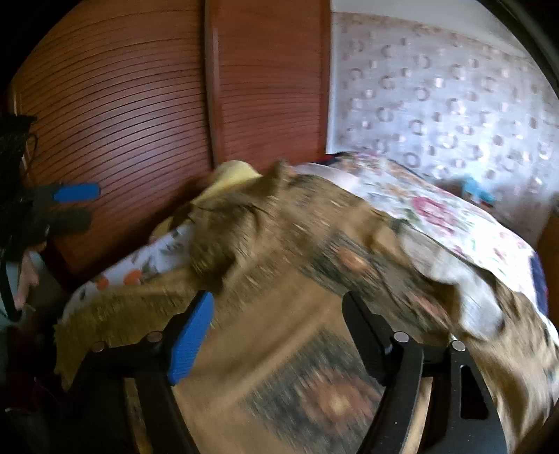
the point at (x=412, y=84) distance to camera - 121cm
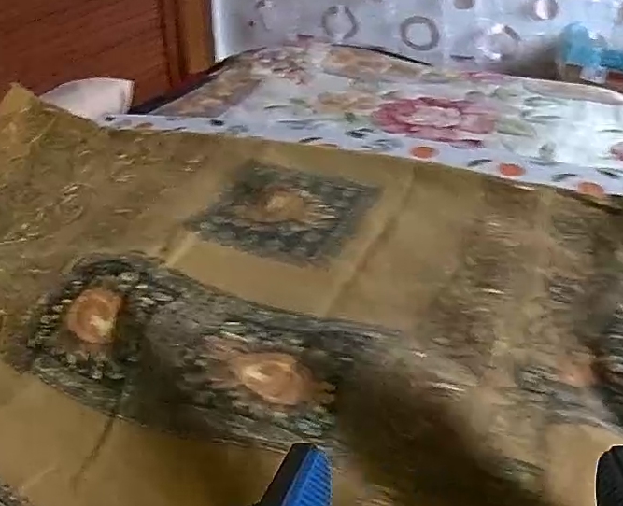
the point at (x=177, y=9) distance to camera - 137cm
